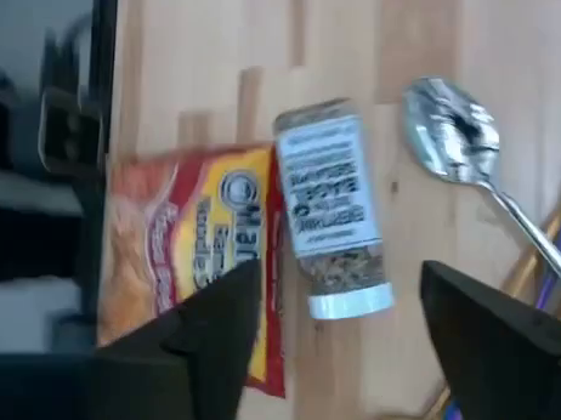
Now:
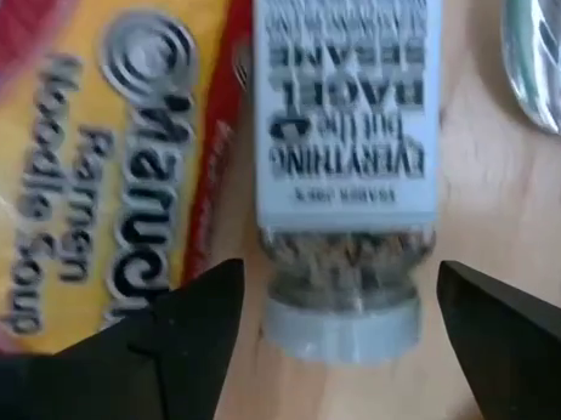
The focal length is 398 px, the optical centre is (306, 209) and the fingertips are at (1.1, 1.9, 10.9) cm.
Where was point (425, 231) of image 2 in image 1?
[371, 248]
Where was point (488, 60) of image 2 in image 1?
[412, 150]
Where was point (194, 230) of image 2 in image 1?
[269, 267]
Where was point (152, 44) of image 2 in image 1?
[239, 184]
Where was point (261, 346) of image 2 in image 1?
[319, 336]
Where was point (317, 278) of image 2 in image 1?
[327, 277]
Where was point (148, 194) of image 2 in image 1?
[246, 251]
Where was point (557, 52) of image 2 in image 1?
[438, 142]
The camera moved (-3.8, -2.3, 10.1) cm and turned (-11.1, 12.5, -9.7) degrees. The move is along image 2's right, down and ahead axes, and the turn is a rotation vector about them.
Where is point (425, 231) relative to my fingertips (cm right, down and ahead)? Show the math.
Match in image 1: (371, 248)
Lens distortion: small
With the camera's turn undone = (371, 248) rotated by (11.1, -12.5, 9.7) degrees = (283, 174)
Disparity in x = 283 − 425 = -142 px
Pixels from centre = 283 − 306 = -23 px
Depth = (focal length × move right − pixels from centre × move ahead) / disparity = (398 × (-3.8) − (-23) × 10.1) / (-142) = (-1512.4 − (-232.3)) / (-142) = -1280.1 / (-142) = 9.0 cm
Right of the camera = (x − centre x) × depth / focal length = (425 − 306) × 9.0 / 398 = 2.7 cm
Down from the camera = (y − centre y) × depth / focal length = (231 − 209) × 9.0 / 398 = 0.5 cm
From the fingertips = (right, down, depth) − fingertips = (2.7, 0.5, 9.0) − (1.1, 1.9, 10.9) = (1.6, -1.4, -1.9) cm
Is that point where the fingertips would close? no
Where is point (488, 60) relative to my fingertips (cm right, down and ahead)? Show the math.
Match in image 1: (412, 150)
Lens distortion: small
With the camera's turn undone = (412, 150) rotated by (11.1, -12.5, 9.7) degrees = (341, 84)
Disparity in x = 341 − 488 = -147 px
Pixels from centre = 341 − 306 = 35 px
Depth = (focal length × move right − pixels from centre × move ahead) / disparity = (398 × (-3.8) − 35 × 10.1) / (-147) = (-1512.4 − 353.5) / (-147) = -1865.9 / (-147) = 12.7 cm
Right of the camera = (x − centre x) × depth / focal length = (488 − 306) × 12.7 / 398 = 5.8 cm
Down from the camera = (y − centre y) × depth / focal length = (60 − 209) × 12.7 / 398 = -4.8 cm
From the fingertips = (right, down, depth) − fingertips = (5.8, -4.8, 12.7) − (1.1, 1.9, 10.9) = (4.7, -6.7, 1.8) cm
Is that point where the fingertips would close? no
